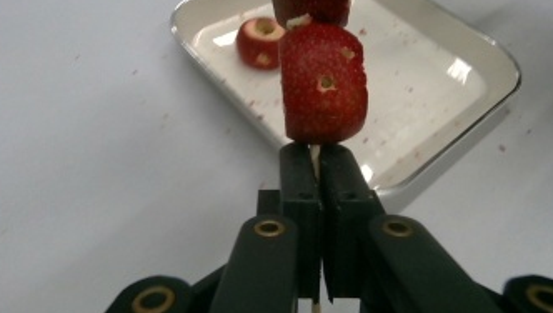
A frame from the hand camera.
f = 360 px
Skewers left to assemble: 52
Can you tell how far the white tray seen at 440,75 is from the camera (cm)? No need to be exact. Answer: 21 cm
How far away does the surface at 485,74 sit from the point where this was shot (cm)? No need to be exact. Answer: 21 cm
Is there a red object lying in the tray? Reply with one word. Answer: Yes
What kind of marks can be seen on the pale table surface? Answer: Small scattered reddish specks
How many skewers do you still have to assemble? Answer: I still have 52 skewers to assemble.
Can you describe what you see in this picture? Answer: Your black gripper is closed on a thin stick holding red pieces that look like fruit, with a shallow white tray behind them on a pale surface.
